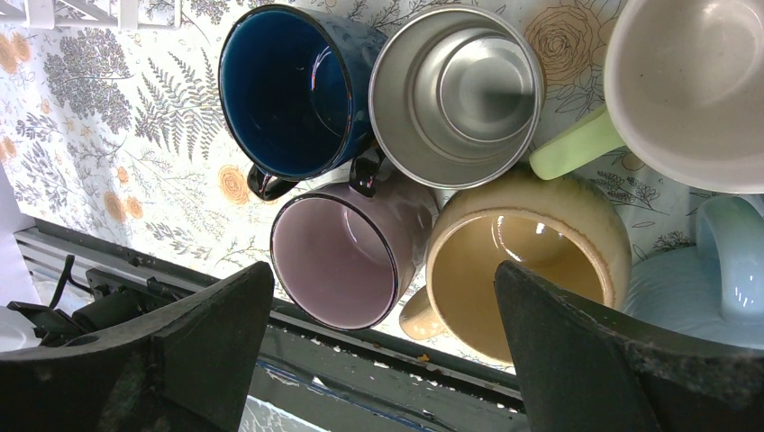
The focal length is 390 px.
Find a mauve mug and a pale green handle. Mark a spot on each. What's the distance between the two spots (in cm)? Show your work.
Mauve mug: pixel (349, 238), depth ≈ 30.0 cm
Pale green handle: pixel (590, 139), depth ≈ 14.8 cm
Gap across the image ≈ 11.5 cm
Depth gap = 30.0 - 14.8 = 15.2 cm
Total distance = √(gap across the image² + depth gap²) = √(11.5² + 15.2²) = 19.1 cm
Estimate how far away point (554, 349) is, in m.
0.097
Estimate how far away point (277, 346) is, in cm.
42.2
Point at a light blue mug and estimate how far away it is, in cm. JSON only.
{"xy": [695, 290], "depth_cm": 18.1}
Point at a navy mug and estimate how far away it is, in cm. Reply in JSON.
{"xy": [298, 56], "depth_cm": 25.4}
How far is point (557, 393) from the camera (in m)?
0.096
